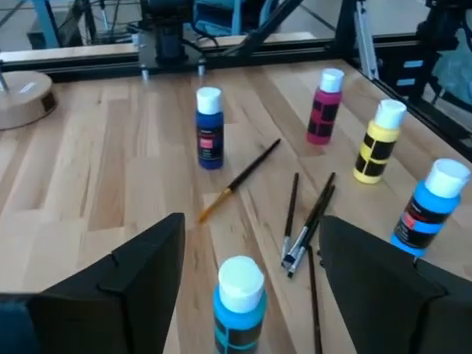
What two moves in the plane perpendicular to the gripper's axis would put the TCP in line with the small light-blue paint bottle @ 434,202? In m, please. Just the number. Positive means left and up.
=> [-0.163, -0.055]
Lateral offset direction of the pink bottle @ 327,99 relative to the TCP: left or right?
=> right
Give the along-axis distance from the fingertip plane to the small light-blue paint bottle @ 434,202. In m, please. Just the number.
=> 0.150
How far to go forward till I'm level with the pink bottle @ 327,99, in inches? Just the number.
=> 12.6
